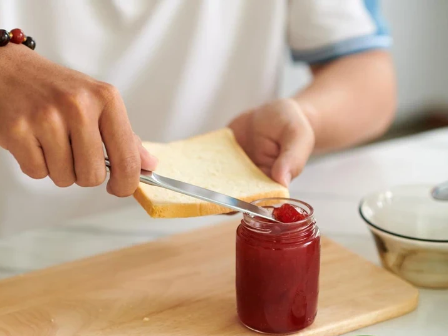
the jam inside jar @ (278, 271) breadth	6 centimetres
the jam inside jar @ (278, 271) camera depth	73 centimetres
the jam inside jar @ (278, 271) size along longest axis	10 centimetres
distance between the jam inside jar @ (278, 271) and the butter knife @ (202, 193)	9 centimetres
